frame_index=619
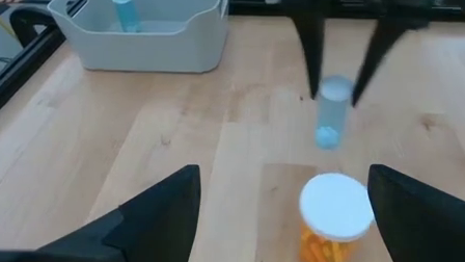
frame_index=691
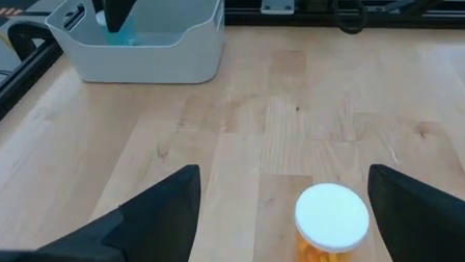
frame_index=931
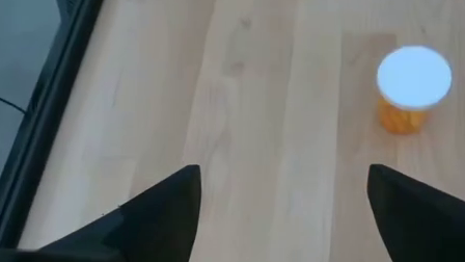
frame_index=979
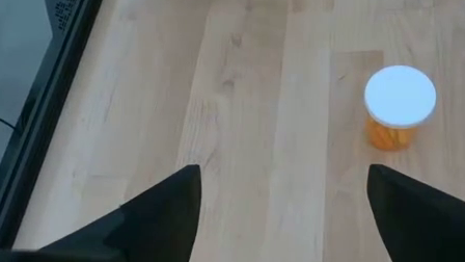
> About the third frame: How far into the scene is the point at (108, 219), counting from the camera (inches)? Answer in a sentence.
The z-distance from the camera to the point at (108, 219) is 2.9 in.
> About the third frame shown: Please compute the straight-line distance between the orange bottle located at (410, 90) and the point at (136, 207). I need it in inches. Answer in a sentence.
Taking depth into account, the orange bottle located at (410, 90) and the point at (136, 207) are 7.6 in apart.
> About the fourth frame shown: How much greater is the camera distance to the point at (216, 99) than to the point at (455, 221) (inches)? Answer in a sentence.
The front-to-back separation from the point at (455, 221) back to the point at (216, 99) is 10.7 in.
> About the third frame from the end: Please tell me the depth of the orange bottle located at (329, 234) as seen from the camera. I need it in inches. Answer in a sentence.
Along the camera's viewing axis, the orange bottle located at (329, 234) is 7.6 in out.
